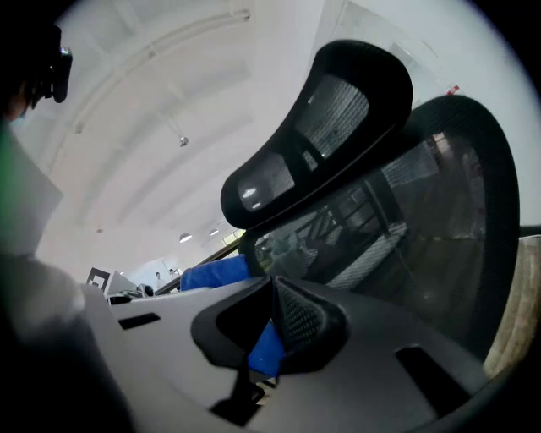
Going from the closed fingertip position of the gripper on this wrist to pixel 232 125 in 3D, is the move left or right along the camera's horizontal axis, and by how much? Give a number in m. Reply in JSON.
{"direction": "left", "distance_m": 1.130}

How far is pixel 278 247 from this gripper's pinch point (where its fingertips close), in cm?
14.4

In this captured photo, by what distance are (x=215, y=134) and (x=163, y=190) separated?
237.9 cm

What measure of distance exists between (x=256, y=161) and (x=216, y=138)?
376.0 cm

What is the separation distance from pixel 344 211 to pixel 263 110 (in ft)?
10.62

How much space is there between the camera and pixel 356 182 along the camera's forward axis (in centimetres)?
14.8

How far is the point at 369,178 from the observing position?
0.444 feet

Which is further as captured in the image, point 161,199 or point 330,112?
point 161,199

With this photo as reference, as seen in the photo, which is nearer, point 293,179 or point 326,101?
point 326,101

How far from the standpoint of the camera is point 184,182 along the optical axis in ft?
11.83

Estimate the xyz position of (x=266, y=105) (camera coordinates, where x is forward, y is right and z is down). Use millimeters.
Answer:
(2125, -153, -2251)

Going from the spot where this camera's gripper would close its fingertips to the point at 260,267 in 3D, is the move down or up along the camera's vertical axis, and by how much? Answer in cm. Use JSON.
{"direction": "down", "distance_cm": 7.0}

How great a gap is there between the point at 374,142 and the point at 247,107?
3820 millimetres

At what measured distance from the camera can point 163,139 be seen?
2075mm

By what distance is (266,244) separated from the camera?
27.2cm

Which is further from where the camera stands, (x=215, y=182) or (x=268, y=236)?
(x=215, y=182)

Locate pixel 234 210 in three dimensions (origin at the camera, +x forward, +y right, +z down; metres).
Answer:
(0.270, -0.086, -0.012)

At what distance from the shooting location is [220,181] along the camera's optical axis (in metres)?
4.70

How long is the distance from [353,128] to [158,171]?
421.3cm

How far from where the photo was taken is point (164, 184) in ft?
10.26

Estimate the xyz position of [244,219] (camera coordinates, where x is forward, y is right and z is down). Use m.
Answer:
(0.270, -0.063, 0.008)

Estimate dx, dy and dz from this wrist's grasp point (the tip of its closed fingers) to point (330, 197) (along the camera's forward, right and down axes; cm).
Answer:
(6.8, 8.7, -7.9)

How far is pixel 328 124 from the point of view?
134 mm

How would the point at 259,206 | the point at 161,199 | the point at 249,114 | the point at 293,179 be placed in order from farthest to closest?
the point at 161,199 > the point at 249,114 > the point at 259,206 > the point at 293,179

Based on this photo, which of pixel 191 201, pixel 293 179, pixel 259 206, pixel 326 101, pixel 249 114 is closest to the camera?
pixel 326 101

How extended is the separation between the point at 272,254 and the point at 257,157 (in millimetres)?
201

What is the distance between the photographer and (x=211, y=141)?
3.02 m
